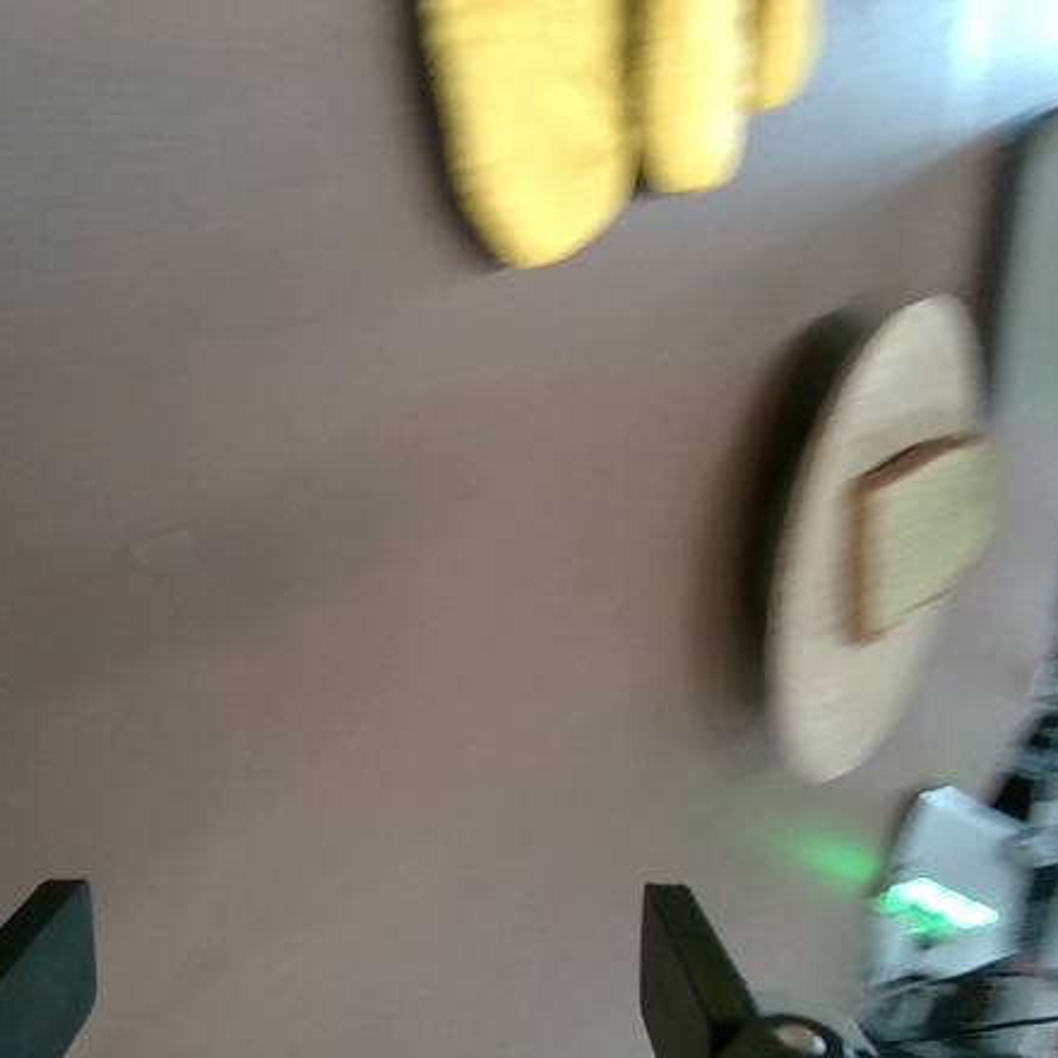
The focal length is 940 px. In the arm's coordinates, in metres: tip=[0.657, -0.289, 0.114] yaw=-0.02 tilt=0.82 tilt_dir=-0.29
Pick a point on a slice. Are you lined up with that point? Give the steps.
Slice: at (522, 70)
Going straight down, the gripper lands at: (68, 745)
Gap right in the picture ≈ 0.158 m
Gap up in the picture ≈ 0.178 m
Picture right, in the arm's axes = (cos(yaw), sin(yaw)) = (cos(-0.02), sin(-0.02)) = (1.000, -0.020)
Picture up, in the arm's axes = (-sin(yaw), cos(yaw)) = (0.020, 1.000)
Move = gap right × picture right + gap up × picture up = 0.158 × (1.000, -0.020) + 0.178 × (0.020, 1.000) = (0.162, 0.175) m
New position = tip + move = (0.657, -0.289) + (0.162, 0.175) = (0.819, -0.114) m
Length of the move = √(0.162² + 0.175²) = 0.238 m
Lined up (within 0.02 m)? 0.238 ≥ 0.02, so no
